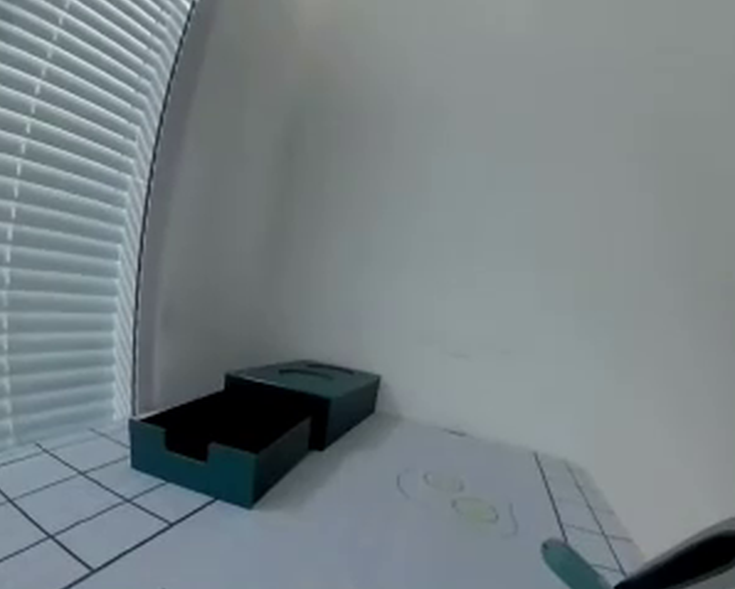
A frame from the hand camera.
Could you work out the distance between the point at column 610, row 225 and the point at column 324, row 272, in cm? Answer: Roughly 47.3cm.
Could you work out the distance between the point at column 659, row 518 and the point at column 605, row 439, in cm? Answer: Roughly 18.2cm.
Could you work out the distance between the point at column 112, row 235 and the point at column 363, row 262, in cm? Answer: Roughly 38.2cm.
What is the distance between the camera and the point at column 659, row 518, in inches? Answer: About 18.2in from the camera.
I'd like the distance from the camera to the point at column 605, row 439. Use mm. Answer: Close to 513mm.
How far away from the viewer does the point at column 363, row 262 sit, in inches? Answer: It's about 25.7in away.
